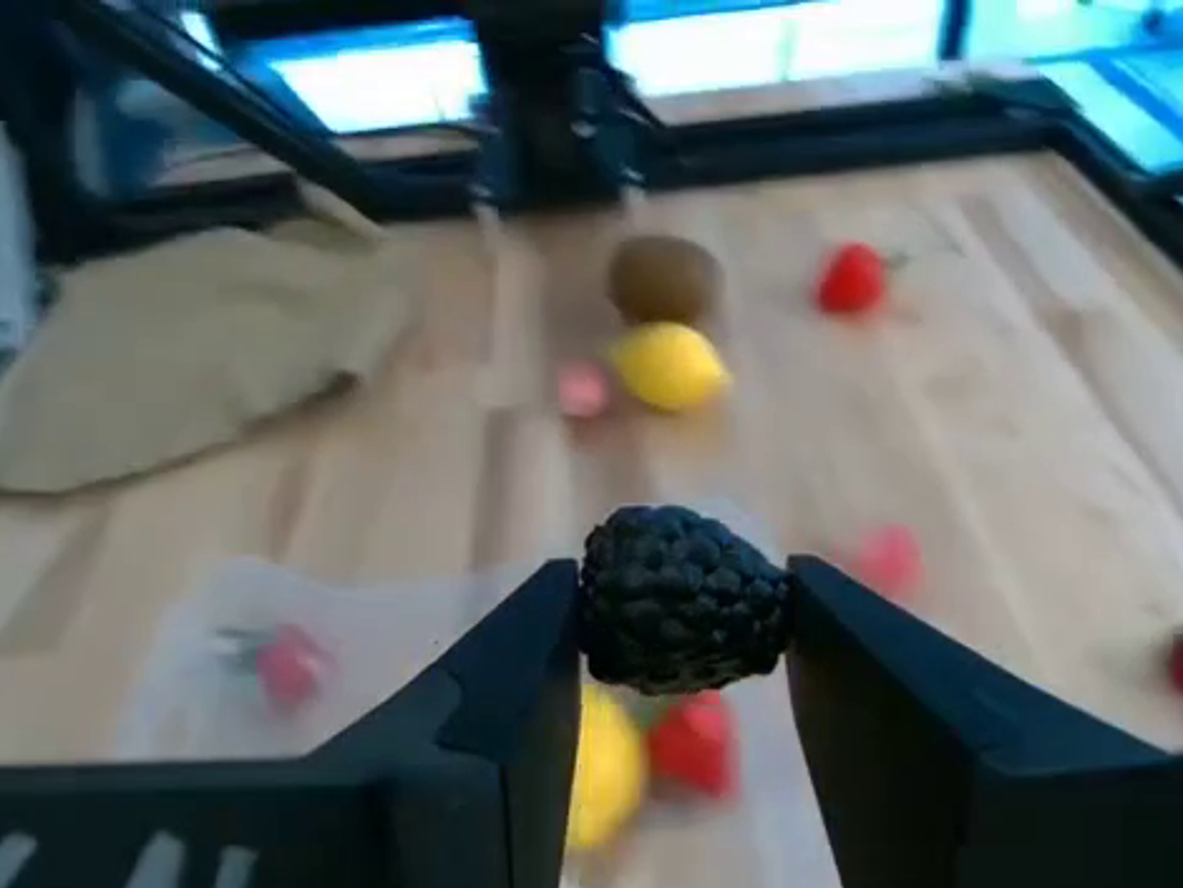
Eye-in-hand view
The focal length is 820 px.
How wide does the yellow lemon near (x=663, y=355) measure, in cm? 4.7 cm.
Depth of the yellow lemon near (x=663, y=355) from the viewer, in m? 0.412 m.
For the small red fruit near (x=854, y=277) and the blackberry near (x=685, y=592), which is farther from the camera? The small red fruit.
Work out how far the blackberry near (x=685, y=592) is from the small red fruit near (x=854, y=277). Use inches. 16.2 in.
